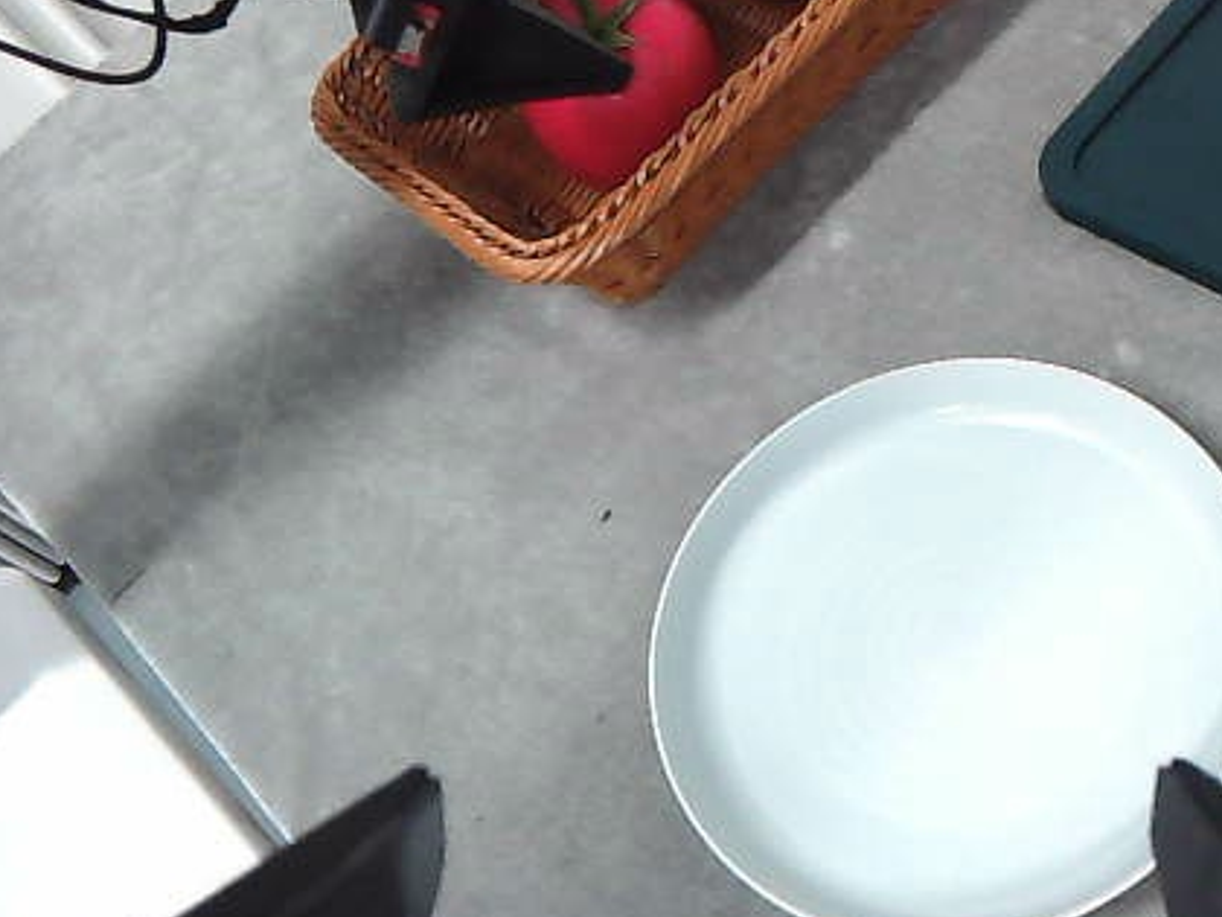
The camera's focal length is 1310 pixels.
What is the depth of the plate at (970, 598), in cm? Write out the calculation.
Physical size ~ 18.3 cm
Opposite edges: (754, 890), (1159, 412)
Apparent size = sqrt((1159 - 754)**2 + (890 - 412)**2) = 627 px
Distance = focal length * physical size / apparent size = 1310 * 18.3 / 627 = 38.2 cm
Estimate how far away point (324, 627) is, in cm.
48.4
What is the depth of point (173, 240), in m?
0.633
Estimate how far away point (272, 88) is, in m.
0.669
